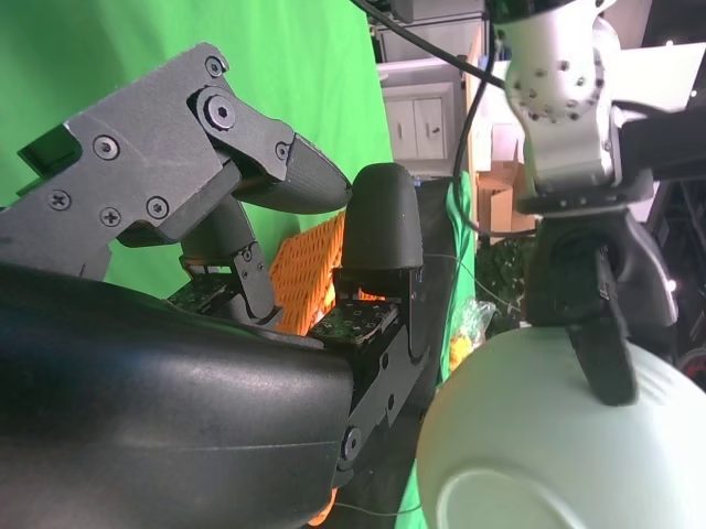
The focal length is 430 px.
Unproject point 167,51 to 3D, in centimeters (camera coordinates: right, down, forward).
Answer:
(-13.6, -15.1, 30.2)

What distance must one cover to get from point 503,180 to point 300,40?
7.420ft

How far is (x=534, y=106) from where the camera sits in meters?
0.24

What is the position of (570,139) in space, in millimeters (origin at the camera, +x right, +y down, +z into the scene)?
(118, -69, 236)

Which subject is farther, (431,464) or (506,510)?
(431,464)

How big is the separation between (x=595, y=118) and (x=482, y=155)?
2.38m

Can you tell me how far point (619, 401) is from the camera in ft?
0.65

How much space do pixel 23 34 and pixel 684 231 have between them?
215.68 inches

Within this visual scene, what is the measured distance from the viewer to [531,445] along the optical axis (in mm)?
202

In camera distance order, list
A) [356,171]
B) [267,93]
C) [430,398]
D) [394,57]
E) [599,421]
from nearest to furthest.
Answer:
[599,421] < [267,93] < [356,171] < [430,398] < [394,57]

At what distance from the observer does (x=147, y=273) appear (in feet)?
0.99

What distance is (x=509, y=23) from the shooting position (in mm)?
223

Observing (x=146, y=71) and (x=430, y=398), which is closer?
(x=146, y=71)

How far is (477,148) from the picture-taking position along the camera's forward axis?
2339mm

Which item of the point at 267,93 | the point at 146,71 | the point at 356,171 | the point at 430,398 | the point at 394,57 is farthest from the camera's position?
the point at 394,57

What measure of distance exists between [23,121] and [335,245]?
251 millimetres

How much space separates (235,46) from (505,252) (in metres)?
5.12

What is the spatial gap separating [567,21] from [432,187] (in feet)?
4.08

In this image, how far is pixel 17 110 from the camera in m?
0.21

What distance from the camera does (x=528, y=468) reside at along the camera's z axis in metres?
0.20

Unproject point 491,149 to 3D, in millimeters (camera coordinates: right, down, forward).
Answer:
(815, -702, 2626)

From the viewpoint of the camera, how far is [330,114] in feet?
1.90

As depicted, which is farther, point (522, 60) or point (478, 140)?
point (478, 140)
